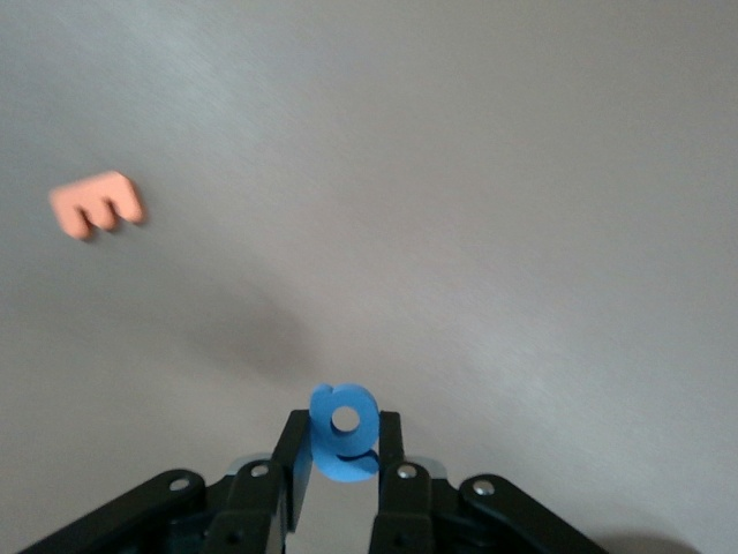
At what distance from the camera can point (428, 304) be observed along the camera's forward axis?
22.1 centimetres

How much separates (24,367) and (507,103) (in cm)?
25.6

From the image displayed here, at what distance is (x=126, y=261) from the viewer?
20.0 cm

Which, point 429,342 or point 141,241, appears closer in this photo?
point 141,241

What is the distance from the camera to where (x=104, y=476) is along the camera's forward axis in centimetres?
20.7

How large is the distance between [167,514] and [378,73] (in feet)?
0.626

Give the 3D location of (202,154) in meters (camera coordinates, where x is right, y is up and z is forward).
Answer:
(-0.077, 0.057, 0.200)

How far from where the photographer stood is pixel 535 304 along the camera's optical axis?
0.228m

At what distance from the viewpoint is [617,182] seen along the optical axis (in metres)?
0.229

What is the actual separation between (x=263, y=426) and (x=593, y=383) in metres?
0.172

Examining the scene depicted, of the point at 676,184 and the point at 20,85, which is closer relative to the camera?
the point at 20,85

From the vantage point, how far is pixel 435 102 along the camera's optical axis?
0.697 feet

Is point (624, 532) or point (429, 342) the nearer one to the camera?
point (429, 342)

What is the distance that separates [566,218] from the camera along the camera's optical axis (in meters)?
0.227

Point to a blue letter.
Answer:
(344,428)

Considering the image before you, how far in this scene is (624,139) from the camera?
0.227 metres

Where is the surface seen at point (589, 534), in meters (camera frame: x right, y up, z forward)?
(0.120, -0.140, 0.245)

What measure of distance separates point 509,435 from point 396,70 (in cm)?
19.1
